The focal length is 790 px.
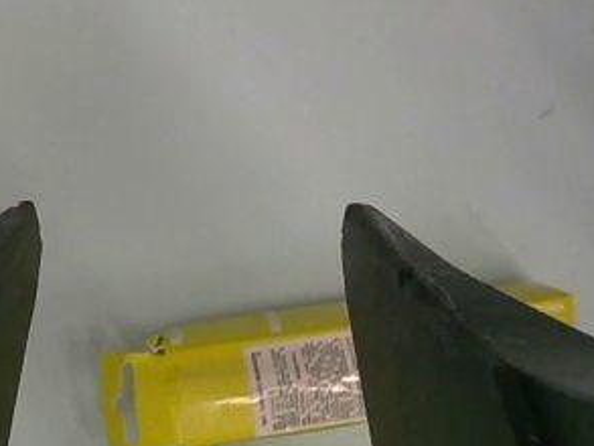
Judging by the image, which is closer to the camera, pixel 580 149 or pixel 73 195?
pixel 73 195

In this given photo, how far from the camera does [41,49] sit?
0.316 meters

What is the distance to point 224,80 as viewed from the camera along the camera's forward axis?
33.2 centimetres

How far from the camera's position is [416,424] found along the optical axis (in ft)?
0.352

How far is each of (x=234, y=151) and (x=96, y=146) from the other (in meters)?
0.058

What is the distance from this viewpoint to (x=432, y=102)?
13.79 inches

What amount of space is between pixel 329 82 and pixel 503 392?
0.275 m

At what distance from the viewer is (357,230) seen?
141mm

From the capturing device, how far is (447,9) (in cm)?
35.3

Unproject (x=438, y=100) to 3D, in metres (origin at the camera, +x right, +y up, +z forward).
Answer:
(0.061, 0.054, 0.351)

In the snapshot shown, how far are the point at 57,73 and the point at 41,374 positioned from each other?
122 millimetres

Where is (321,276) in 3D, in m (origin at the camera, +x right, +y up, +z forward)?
(0.009, -0.022, 0.337)

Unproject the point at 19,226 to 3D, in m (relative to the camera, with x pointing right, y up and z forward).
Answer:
(-0.047, -0.001, 0.131)

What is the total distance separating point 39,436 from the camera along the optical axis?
0.312m

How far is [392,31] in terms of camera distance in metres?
0.348

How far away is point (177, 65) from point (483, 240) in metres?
0.150

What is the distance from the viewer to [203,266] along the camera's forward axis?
0.327 meters

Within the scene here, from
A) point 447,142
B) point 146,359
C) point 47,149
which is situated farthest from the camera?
point 447,142

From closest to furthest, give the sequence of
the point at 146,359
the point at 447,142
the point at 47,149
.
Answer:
the point at 146,359
the point at 47,149
the point at 447,142

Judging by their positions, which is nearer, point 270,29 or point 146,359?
point 146,359

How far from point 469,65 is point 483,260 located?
8.5cm

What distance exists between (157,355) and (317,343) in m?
0.059

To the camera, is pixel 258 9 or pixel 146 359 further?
pixel 258 9
